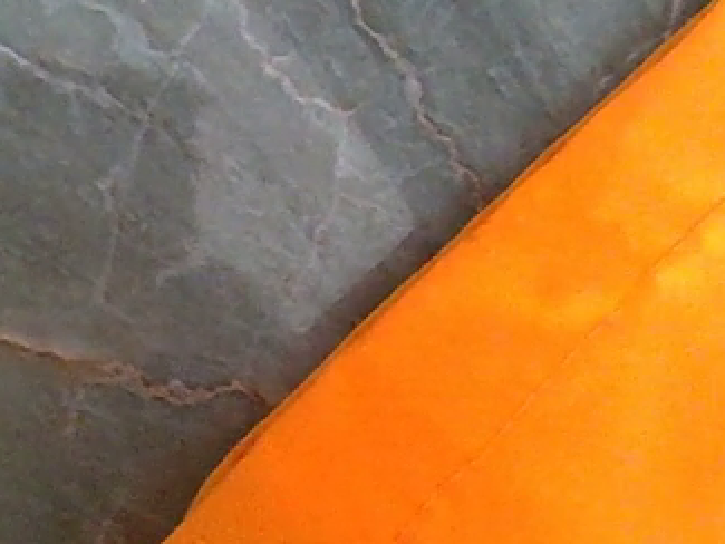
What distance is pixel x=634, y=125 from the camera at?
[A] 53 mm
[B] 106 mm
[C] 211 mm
[B] 106 mm
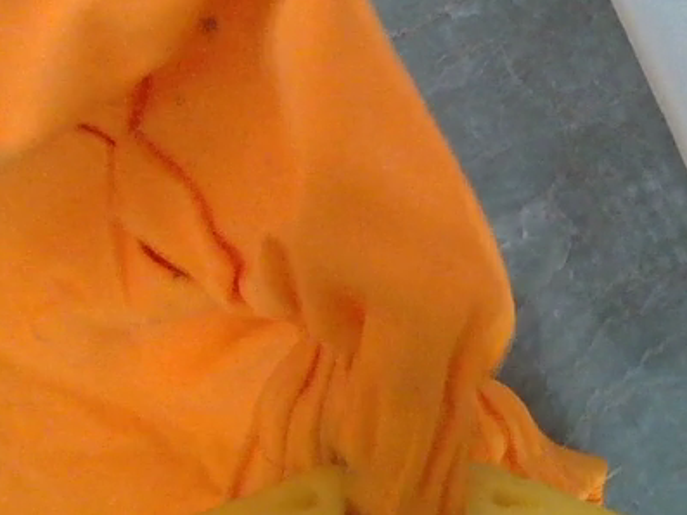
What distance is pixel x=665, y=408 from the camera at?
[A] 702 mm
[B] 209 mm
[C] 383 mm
[B] 209 mm
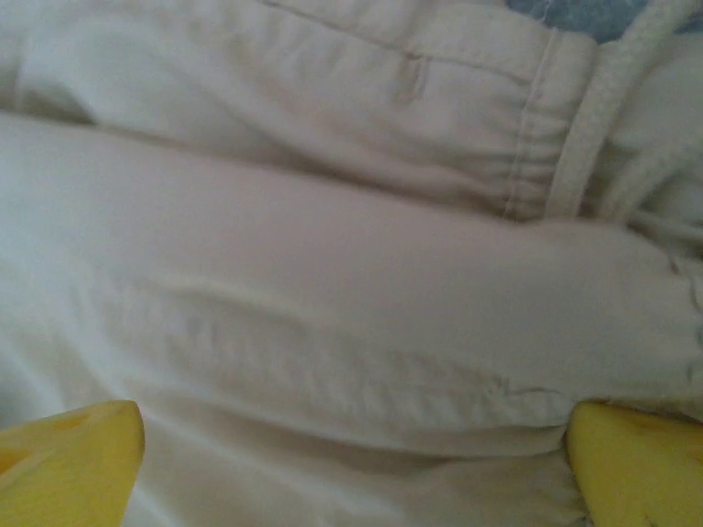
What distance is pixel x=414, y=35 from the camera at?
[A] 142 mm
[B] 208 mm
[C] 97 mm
[C] 97 mm
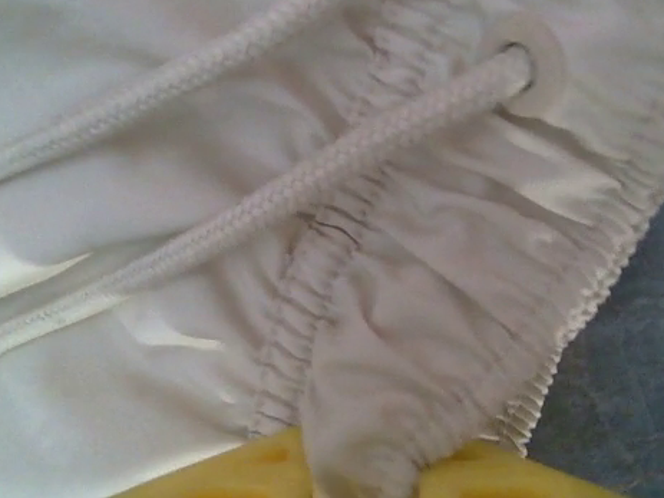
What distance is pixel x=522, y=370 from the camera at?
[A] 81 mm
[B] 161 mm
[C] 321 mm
[A] 81 mm
